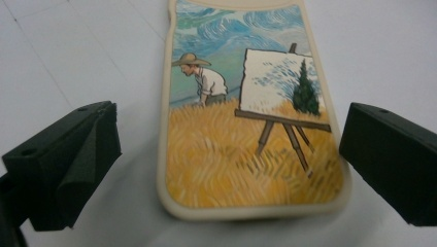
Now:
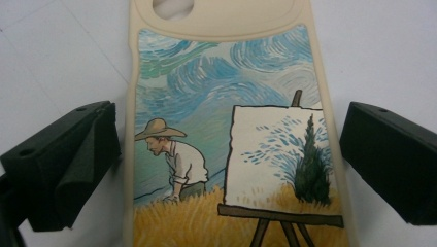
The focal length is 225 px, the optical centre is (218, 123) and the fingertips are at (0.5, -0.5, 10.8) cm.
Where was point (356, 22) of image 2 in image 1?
[336, 12]
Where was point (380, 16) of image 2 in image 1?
[355, 10]
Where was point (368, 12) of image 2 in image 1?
[345, 7]
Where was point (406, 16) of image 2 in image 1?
[374, 12]
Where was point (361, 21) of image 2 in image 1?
[340, 12]
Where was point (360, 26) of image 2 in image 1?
[339, 15]
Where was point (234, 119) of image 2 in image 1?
[247, 56]
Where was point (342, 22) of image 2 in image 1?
[325, 11]
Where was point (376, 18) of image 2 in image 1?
[351, 11]
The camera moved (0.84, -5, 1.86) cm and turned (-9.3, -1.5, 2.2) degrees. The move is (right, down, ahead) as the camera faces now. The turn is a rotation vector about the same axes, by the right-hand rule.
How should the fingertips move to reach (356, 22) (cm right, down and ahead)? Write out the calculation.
Same point in image 1: (336, 12)
Lens distortion: small
Without the rotation = (336, 12) rotated by (9.3, 1.5, -2.2) degrees = (351, -45)
Shift in y = -45 − 22 = -67 px
Pixels from centre = -45 − 123 = -168 px
Depth = (focal length × move down − pixels from centre × move ahead) / shift = (225 × (-5) − (-168) × 1.86) / (-67) = (-1125 − (-312.48)) / (-67) = -812.52 / (-67) = 12.1 cm
Right of the camera ≈ 7.5 cm
Down from the camera ≈ -5.6 cm
From the fingertips = (right, down, depth) − fingertips = (7.5, -5.6, 12.1) − (0.5, -0.5, 10.8) = (7.0, -5.1, 1.3) cm
Between the fingers? no
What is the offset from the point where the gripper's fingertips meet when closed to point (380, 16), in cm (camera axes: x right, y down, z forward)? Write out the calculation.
Same point in image 1: (355, 10)
Lens distortion: small
Without the rotation = (355, 10) rotated by (9.3, 1.5, -2.2) degrees = (373, -49)
Shift in y = -49 − 16 = -65 px
Pixels from centre = -49 − 123 = -172 px
Depth = (focal length × move down − pixels from centre × move ahead) / shift = (225 × (-5) − (-172) × 1.86) / (-65) = (-1125 − (-319.92)) / (-65) = -805.08 / (-65) = 12.4 cm
Right of the camera ≈ 9.1 cm
Down from the camera ≈ -5.9 cm
From the fingertips = (right, down, depth) − fingertips = (9.1, -5.9, 12.4) − (0.5, -0.5, 10.8) = (8.6, -5.4, 1.6) cm
Between the fingers? no
